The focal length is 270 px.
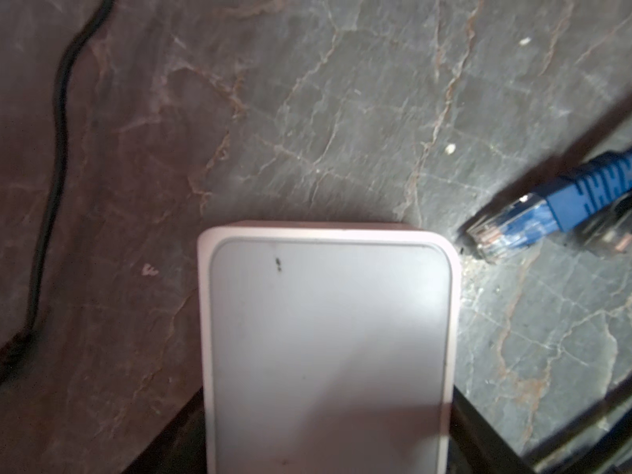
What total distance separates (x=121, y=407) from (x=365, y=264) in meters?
0.110

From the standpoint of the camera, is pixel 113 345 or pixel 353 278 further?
pixel 113 345

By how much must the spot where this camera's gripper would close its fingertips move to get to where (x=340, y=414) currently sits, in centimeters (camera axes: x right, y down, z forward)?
(0.5, -0.4, -2.0)

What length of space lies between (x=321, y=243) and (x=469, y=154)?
0.198 feet

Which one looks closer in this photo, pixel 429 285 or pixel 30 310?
pixel 429 285

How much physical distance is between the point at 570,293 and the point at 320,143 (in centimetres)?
10.0

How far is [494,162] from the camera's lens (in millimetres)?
88

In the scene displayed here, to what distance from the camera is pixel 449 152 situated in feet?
0.291

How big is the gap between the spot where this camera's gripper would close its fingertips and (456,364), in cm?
5.0

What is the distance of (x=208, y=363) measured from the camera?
0.245 feet

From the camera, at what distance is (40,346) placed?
105 millimetres

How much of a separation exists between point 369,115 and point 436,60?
0.027 metres

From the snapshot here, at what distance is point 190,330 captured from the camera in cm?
10.1

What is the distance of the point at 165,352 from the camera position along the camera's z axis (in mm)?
103

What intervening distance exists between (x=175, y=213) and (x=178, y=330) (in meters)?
0.041

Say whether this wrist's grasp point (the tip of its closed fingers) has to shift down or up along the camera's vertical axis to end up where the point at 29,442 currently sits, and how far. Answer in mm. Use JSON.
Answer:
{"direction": "down", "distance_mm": 26}

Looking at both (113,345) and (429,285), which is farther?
(113,345)

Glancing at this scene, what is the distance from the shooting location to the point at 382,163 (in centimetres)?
9.0

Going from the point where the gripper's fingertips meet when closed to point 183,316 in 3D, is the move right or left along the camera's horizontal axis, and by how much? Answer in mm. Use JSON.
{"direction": "left", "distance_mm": 51}

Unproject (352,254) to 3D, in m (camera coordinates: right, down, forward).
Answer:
(0.010, 0.004, 0.069)

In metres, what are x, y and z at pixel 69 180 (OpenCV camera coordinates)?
(-0.088, -0.019, 0.097)

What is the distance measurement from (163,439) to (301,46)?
0.382 ft

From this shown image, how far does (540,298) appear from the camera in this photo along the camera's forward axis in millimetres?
92

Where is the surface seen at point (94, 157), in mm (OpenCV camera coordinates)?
(-78, -26, 96)

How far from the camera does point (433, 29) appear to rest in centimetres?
8.5
